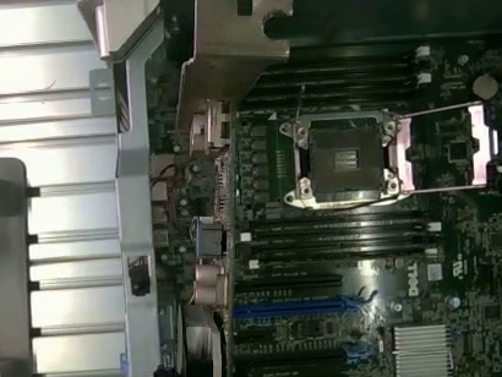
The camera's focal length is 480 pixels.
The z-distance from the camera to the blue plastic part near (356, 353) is 0.382 metres.
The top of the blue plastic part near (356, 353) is 0.029 metres above the tabletop.
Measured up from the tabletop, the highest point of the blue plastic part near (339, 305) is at 0.025 metres.
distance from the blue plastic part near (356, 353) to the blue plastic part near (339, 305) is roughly 0.040 metres
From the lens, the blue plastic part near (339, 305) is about 0.385 metres away.
